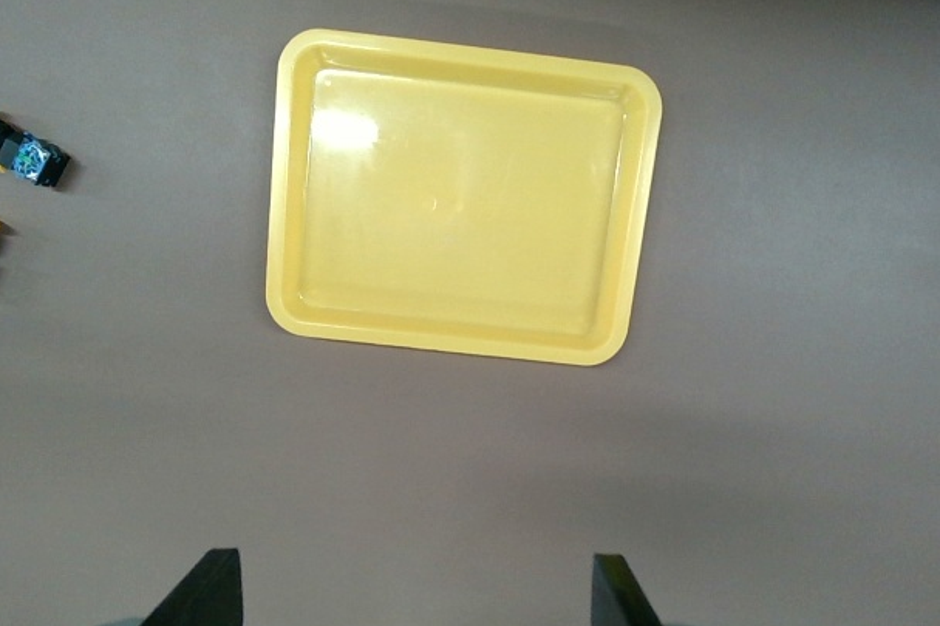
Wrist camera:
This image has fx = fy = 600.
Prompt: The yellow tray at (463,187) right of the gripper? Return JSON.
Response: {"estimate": true}

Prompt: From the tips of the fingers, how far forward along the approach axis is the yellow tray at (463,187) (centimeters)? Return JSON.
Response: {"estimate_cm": 41.2}

